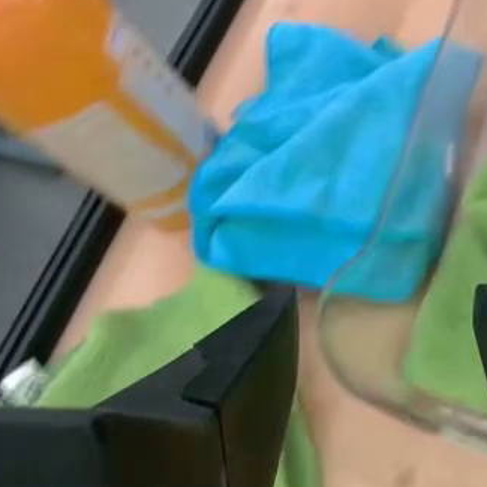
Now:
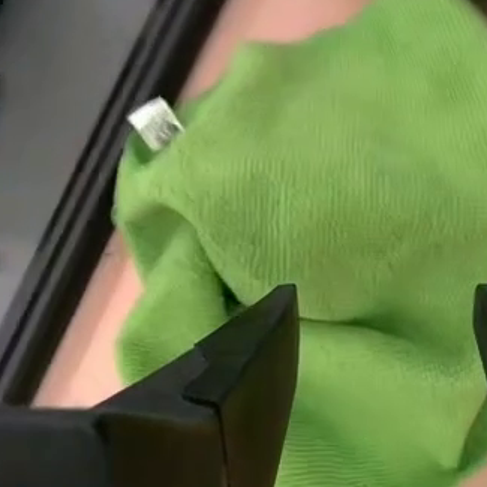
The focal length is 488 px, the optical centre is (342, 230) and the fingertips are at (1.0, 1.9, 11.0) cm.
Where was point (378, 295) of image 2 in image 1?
out of view
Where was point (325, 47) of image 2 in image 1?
[165, 311]
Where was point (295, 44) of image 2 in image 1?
[145, 307]
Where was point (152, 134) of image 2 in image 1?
[19, 394]
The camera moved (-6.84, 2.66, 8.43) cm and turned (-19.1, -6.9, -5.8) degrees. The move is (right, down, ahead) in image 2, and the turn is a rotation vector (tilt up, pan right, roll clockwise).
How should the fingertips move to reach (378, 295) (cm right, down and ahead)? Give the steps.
Same point in image 1: out of view, so can't triangulate
Depth: about 17.6 cm
Right of the camera = (x - centre x) * depth / focal length = (378 - 342) * 17.6 / 488 = 1.3 cm
Down from the camera = (y - centre y) * depth / focal length = (295 - 230) * 17.6 / 488 = 2.3 cm
Offset = (right, down, depth) - fingertips = (1.3, 2.3, 17.6) - (1.0, 1.9, 11.0) = (0.3, 0.4, 6.6) cm
Is that point where the fingertips would close? no
